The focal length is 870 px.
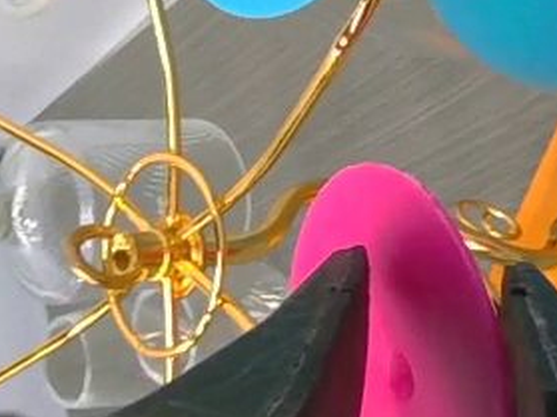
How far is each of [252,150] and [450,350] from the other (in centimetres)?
58.9

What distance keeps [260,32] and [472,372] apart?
603mm

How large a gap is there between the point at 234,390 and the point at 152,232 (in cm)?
16.6

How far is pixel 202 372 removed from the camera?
9.5cm

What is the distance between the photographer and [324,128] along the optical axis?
65.7 centimetres

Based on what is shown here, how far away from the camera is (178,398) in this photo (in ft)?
0.28

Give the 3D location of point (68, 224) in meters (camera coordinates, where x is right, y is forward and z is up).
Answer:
(-0.070, 0.320, -0.005)

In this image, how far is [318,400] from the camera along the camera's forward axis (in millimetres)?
90

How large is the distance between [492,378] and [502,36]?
0.14 meters

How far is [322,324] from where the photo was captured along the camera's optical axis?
0.351 ft

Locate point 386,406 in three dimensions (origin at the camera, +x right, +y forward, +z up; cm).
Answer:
(1.9, 15.1, -3.4)

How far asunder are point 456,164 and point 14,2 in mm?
343

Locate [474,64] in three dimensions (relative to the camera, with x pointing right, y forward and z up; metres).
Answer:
(0.128, 0.549, 0.094)

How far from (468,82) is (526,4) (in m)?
0.33

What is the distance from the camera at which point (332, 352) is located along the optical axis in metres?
0.10

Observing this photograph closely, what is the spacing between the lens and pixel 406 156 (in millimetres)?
595

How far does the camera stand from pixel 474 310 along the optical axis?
132mm

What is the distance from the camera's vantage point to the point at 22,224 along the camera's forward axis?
1.057 feet
